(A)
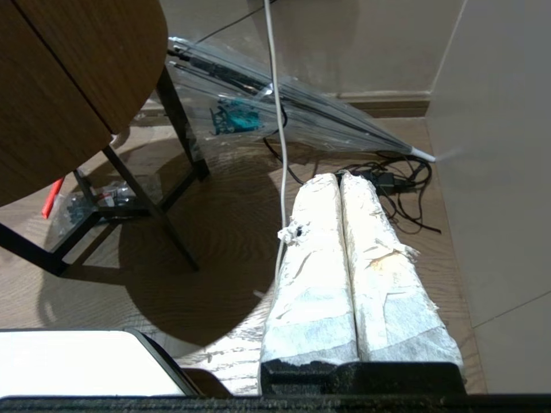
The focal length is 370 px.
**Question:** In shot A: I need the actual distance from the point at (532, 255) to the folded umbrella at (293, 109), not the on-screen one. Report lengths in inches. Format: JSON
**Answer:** {"estimate_in": 19.8}

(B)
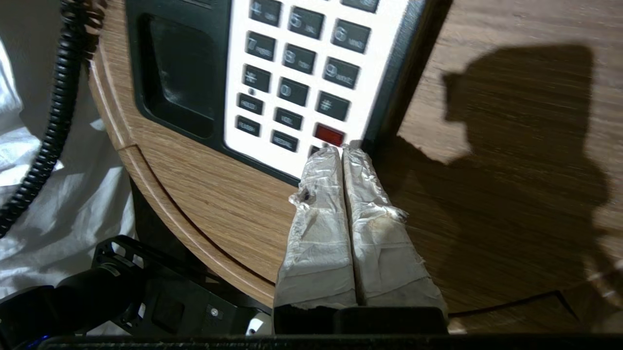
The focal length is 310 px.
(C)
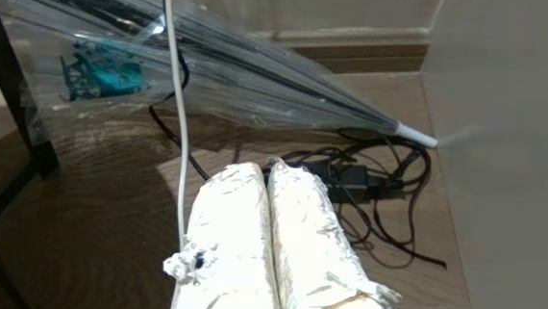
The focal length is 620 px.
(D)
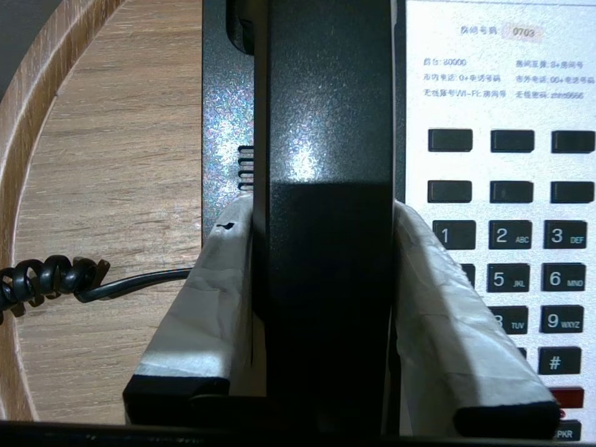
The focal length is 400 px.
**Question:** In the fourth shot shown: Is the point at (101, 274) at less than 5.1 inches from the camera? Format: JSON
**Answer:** {"estimate": false}

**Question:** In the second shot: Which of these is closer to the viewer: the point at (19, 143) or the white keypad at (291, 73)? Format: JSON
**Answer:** {"estimate": "white keypad at (291, 73)"}

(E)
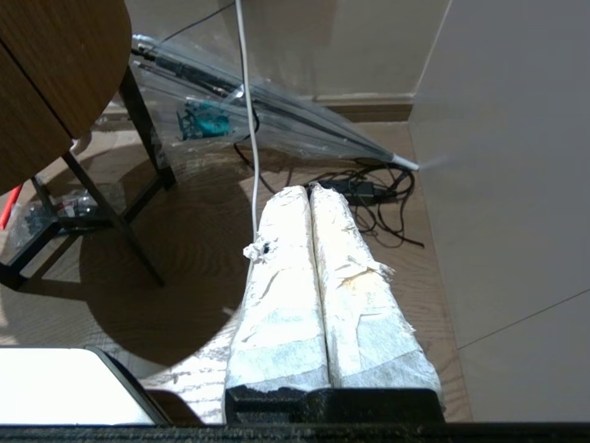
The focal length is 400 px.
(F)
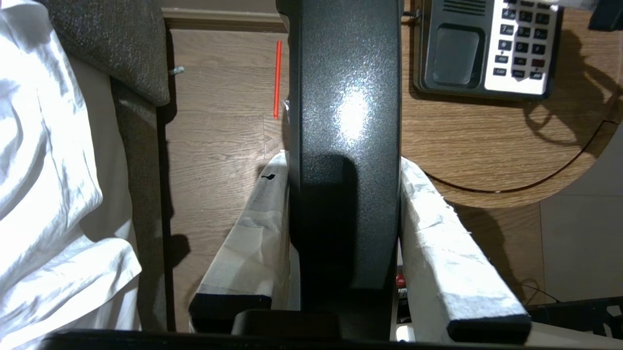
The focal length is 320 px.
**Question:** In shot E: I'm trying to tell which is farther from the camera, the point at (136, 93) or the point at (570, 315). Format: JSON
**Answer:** {"estimate": "point at (136, 93)"}

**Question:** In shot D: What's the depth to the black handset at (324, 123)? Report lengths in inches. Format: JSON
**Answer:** {"estimate_in": 3.6}

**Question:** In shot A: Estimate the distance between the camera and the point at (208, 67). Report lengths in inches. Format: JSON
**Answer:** {"estimate_in": 27.1}

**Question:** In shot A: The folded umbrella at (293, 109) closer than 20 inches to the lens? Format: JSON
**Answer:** {"estimate": false}

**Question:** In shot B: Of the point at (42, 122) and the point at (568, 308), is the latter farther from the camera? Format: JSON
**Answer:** {"estimate": false}

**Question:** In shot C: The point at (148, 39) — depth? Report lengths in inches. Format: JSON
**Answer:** {"estimate_in": 28.7}

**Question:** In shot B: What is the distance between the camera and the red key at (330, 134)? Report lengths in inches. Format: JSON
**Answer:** {"estimate_in": 5.5}

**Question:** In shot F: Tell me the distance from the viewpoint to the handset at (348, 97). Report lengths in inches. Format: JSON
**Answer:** {"estimate_in": 3.5}

